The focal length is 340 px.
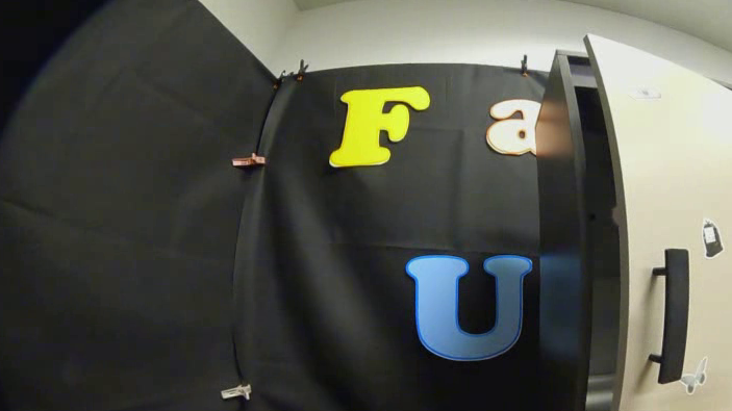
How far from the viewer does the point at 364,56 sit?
1.17m

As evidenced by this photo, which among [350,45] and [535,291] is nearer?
[535,291]

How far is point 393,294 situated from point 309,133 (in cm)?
61.1

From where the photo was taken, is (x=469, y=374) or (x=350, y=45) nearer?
(x=469, y=374)

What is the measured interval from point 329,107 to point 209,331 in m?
0.81

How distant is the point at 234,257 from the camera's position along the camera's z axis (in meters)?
0.88

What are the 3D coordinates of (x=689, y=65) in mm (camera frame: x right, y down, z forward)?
(1230, -828, 792)

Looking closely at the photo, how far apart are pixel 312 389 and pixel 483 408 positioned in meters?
0.47

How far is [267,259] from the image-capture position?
90.4cm

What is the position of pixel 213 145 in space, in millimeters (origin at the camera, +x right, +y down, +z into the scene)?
(-427, -204, 840)

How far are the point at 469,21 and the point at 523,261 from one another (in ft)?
3.69

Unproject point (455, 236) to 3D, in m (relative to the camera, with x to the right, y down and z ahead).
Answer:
(0.226, 0.088, 0.816)

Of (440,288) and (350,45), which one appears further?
(350,45)

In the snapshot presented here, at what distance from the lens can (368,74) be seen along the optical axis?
1098 mm

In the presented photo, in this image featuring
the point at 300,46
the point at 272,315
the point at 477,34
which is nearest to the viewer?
the point at 272,315

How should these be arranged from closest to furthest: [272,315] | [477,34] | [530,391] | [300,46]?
[530,391], [272,315], [477,34], [300,46]

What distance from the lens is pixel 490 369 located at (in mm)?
678

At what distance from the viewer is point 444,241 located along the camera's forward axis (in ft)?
2.68

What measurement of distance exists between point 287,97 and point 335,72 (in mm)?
192

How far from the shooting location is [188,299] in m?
0.69

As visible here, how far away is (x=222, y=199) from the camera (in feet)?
2.82

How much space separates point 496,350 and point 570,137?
604 millimetres

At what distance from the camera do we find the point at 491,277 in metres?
0.75
